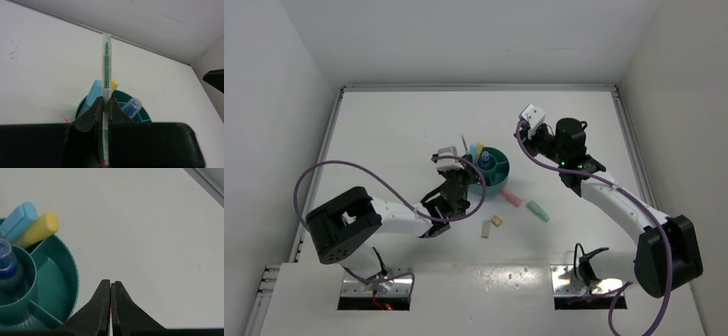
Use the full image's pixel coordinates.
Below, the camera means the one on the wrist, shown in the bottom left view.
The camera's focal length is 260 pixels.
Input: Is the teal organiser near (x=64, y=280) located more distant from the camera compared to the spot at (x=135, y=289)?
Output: no
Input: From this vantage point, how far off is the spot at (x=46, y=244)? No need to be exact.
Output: 30 cm
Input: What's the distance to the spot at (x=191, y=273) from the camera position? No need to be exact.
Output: 42 cm
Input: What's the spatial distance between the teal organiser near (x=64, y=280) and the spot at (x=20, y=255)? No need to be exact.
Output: 9 cm
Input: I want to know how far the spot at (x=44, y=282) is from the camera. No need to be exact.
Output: 33 cm
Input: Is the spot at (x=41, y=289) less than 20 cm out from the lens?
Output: no
